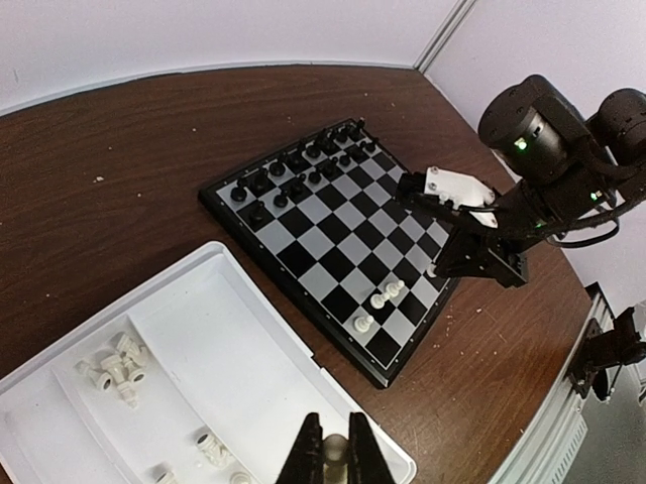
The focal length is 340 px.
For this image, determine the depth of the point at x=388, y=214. 43.0 centimetres
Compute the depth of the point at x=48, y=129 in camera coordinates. 30.7 centimetres
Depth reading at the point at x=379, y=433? 26.5 centimetres
